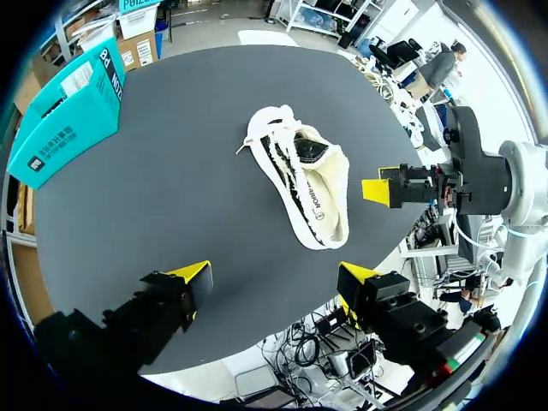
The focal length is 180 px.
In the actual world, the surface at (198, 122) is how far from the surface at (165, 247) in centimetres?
22.6 centimeters
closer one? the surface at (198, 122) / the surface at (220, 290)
The surface at (220, 290)
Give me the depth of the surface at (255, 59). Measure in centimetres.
38.8 centimeters
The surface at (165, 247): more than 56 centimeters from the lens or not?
No
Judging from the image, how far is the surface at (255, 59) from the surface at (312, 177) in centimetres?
38.8 centimeters
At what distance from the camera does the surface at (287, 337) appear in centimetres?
81.0 centimeters
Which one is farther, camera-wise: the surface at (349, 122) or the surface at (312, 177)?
The surface at (349, 122)
